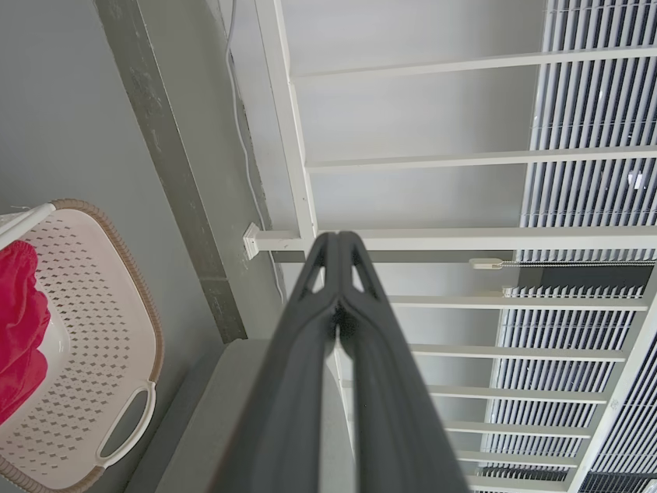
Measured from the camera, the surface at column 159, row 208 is 74.2 cm away.
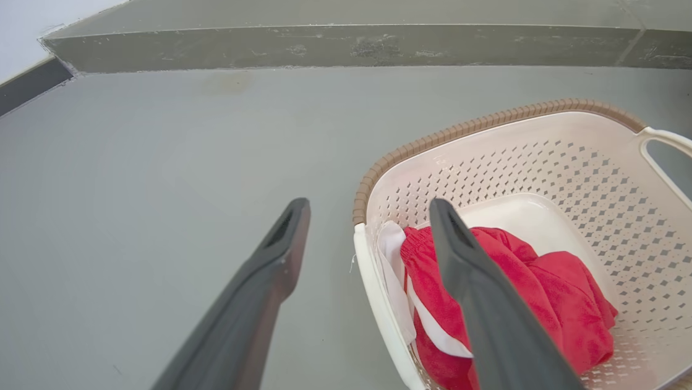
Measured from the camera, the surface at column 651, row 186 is 25.7 cm away.
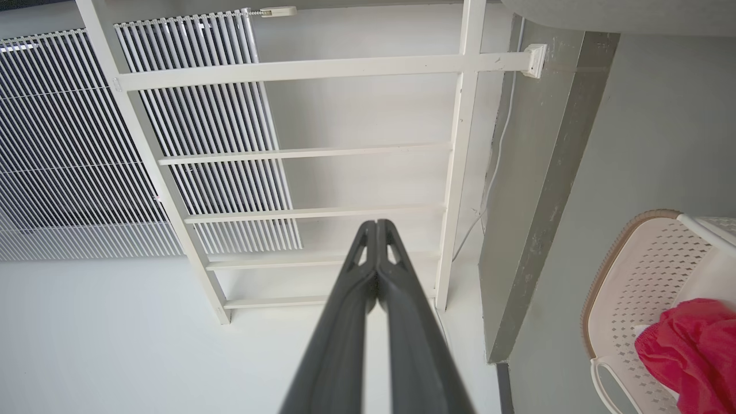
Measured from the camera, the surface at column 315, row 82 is 90.6 cm away.
